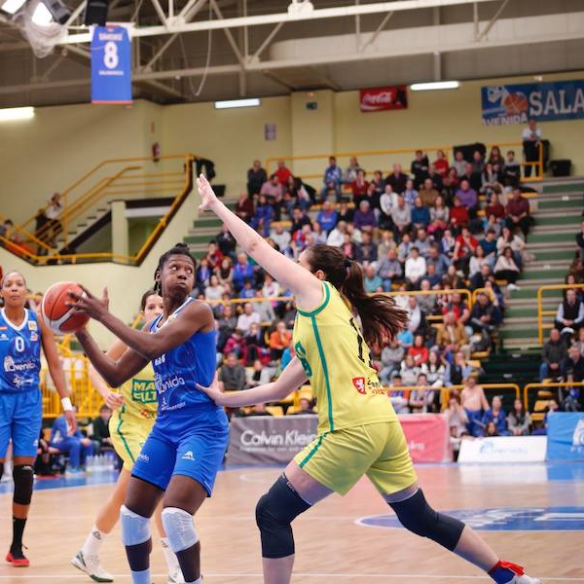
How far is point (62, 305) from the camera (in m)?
4.86
